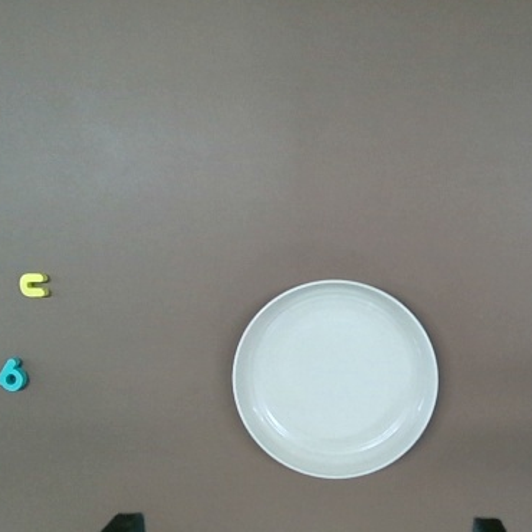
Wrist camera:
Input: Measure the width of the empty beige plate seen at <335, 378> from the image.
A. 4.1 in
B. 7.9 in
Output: B. 7.9 in
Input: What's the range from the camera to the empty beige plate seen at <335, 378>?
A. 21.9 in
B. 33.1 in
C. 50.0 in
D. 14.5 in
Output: A. 21.9 in
